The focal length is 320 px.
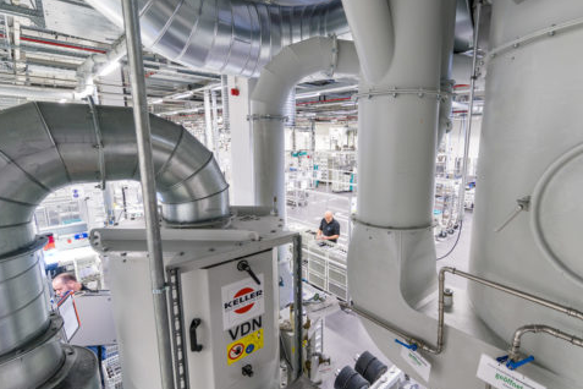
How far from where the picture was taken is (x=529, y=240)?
1.09 metres

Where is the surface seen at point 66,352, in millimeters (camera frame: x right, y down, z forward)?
(-1027, 753, 1705)

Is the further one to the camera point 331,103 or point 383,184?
point 331,103

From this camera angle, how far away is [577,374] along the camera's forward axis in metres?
0.98

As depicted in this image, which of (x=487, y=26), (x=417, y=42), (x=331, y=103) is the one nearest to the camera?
(x=417, y=42)

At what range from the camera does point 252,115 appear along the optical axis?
109 inches

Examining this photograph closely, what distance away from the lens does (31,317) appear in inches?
57.6

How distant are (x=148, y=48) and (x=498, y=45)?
6.43ft

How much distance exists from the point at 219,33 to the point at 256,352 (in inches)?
77.8

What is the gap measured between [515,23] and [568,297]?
1065 mm

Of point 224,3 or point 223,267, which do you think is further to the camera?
point 224,3

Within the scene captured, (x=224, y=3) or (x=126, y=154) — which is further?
(x=224, y=3)

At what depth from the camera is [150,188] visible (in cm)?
106

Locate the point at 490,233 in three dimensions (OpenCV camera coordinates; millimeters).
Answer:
(907, 171, 1291)

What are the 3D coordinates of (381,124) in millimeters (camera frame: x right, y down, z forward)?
(484, -357, 1556)

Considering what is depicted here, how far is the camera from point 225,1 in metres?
2.24

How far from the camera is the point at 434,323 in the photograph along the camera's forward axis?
1.45 meters

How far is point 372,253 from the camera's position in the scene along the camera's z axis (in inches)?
66.3

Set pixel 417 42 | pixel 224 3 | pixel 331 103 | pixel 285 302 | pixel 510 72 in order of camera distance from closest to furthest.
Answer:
1. pixel 510 72
2. pixel 417 42
3. pixel 224 3
4. pixel 285 302
5. pixel 331 103

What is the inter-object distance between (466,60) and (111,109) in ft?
7.77

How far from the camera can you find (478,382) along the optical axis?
4.19 feet

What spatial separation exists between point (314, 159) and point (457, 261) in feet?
24.7

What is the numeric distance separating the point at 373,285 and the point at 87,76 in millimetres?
4927
